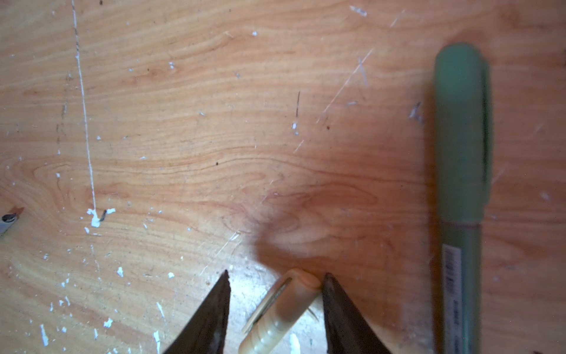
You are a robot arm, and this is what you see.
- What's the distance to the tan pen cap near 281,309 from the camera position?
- 0.095 m
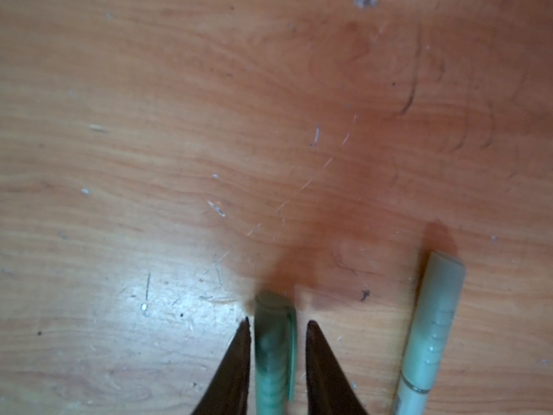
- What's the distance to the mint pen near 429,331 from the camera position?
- 0.097 m
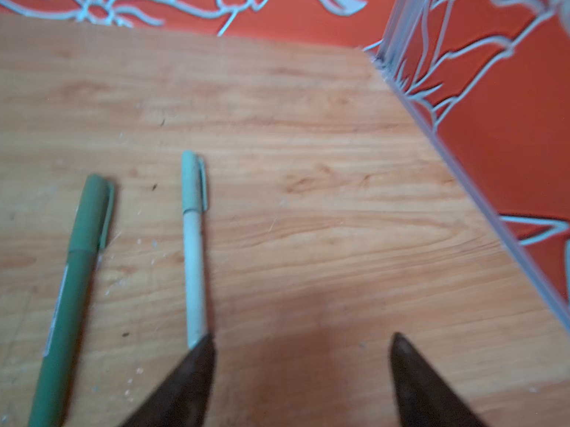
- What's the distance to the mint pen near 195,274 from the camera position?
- 0.158 m
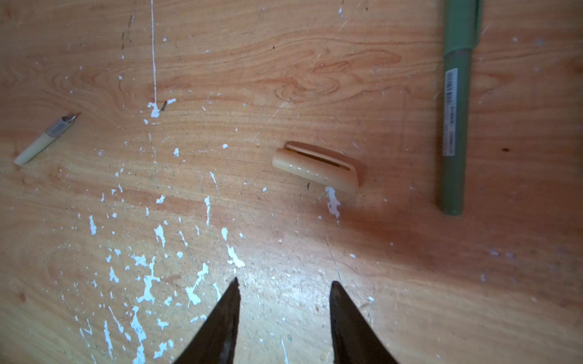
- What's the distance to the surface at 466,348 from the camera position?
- 0.117 m
